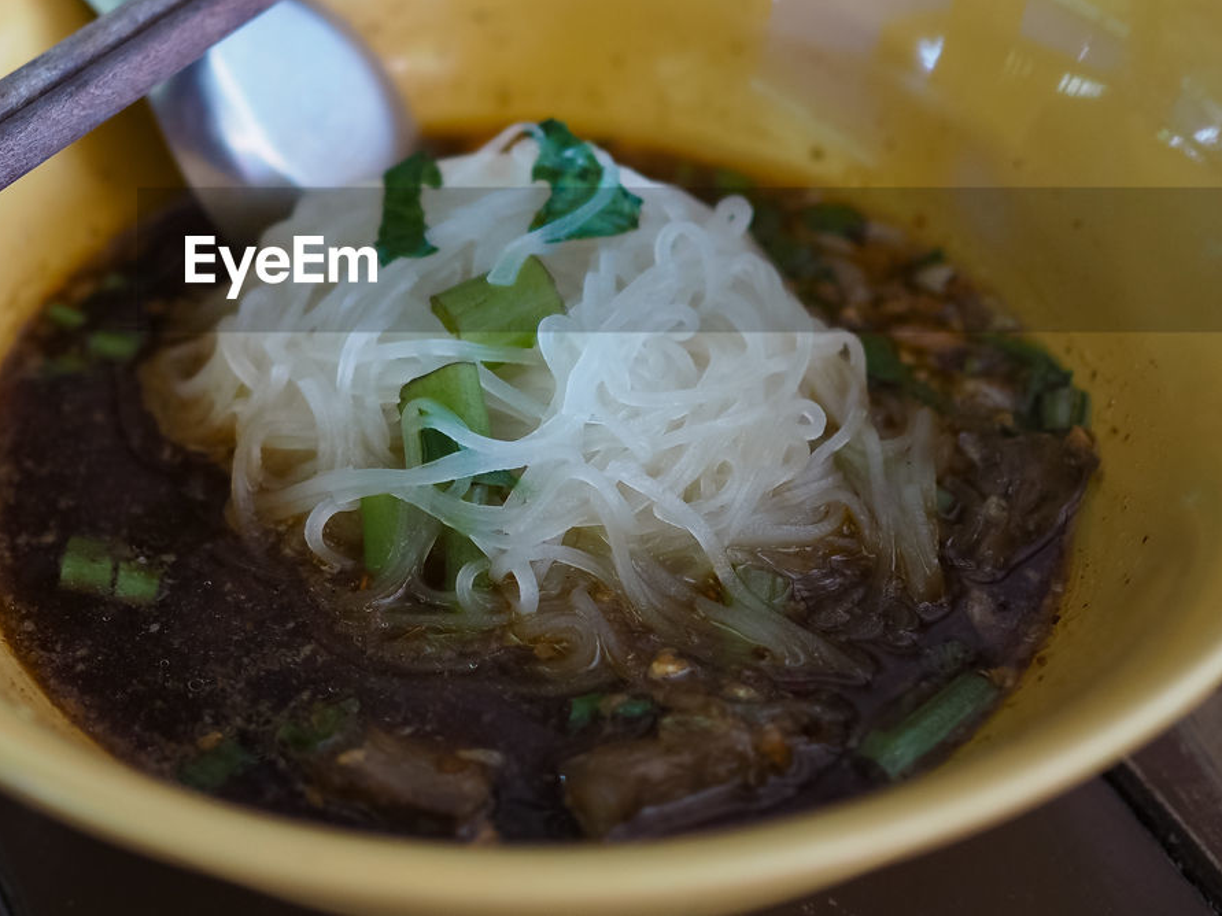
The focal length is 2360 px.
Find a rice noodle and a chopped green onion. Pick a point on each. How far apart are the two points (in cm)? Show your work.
Rice noodle: pixel (575, 416), depth ≈ 26.6 cm
Chopped green onion: pixel (929, 726), depth ≈ 24.3 cm
Offset in the image plane ≈ 4.6 cm
Depth offset = 26.6 - 24.3 = 2.3 cm
Total distance = √(offset in the image plane² + depth offset²) = √(4.6² + 2.3²) = 5.1 cm
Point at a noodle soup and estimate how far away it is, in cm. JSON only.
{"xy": [530, 501], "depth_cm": 26.3}
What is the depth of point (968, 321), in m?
0.295
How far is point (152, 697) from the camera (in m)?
0.252
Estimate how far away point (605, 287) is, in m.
0.280
